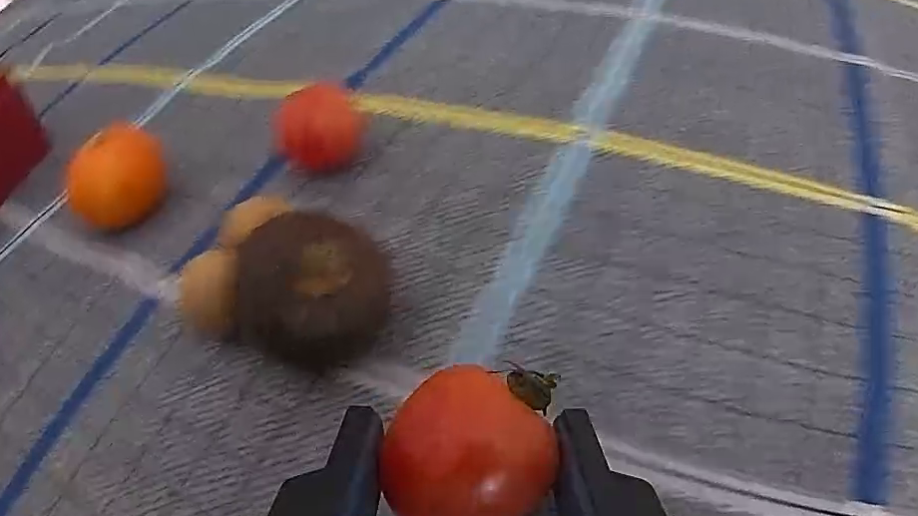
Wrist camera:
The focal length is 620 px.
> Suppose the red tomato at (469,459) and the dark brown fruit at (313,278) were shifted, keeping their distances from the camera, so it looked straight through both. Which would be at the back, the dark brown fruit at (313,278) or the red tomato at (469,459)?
The dark brown fruit.
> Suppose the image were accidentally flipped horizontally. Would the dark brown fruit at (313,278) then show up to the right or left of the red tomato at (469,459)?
Right.
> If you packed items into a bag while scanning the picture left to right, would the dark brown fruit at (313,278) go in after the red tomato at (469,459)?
No.
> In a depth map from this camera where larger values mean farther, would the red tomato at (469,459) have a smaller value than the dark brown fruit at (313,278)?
Yes.
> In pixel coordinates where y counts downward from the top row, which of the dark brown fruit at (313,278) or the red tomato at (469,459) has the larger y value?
The red tomato.
